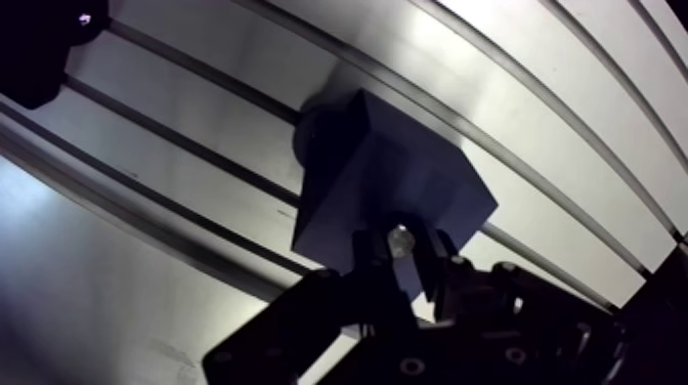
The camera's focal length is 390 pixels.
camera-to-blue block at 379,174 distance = 0.169 meters.
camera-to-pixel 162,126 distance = 0.241 meters.
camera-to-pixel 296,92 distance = 0.225 meters.
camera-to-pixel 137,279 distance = 0.282 meters.
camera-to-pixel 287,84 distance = 0.223 meters.
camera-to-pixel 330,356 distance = 0.317 meters.
